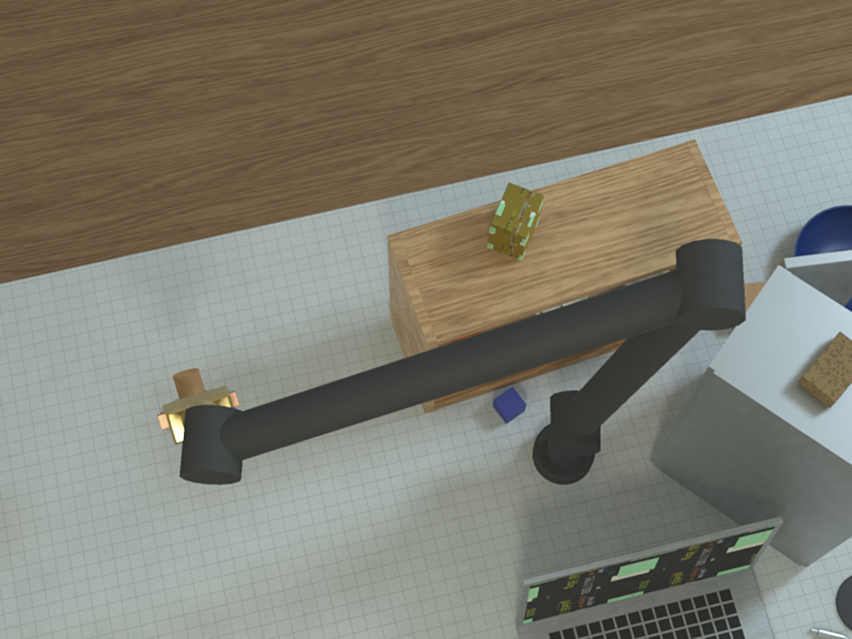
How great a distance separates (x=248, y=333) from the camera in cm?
213.4

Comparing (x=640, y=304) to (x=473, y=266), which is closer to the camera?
(x=640, y=304)

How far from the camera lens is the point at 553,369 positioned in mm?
2113

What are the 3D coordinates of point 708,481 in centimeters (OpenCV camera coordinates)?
(39.1, 22.4, 197.6)

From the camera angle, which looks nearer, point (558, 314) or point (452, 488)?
point (558, 314)

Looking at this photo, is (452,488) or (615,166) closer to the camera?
(615,166)

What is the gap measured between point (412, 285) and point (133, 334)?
1.709 feet

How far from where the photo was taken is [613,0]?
3.40m

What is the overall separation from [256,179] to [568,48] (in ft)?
2.62

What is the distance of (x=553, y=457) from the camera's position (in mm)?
2014

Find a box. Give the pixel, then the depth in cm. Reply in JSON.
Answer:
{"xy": [515, 221], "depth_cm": 177.9}

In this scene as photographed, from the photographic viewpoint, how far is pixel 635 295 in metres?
1.43

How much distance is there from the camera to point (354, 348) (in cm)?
212.8

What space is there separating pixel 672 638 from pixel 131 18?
2088 millimetres

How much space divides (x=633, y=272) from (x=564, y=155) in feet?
4.79

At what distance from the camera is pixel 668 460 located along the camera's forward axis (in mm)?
2010

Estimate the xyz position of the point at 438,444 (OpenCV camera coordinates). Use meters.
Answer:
(0.018, 0.182, 2.078)

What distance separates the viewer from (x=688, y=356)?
212.9 centimetres
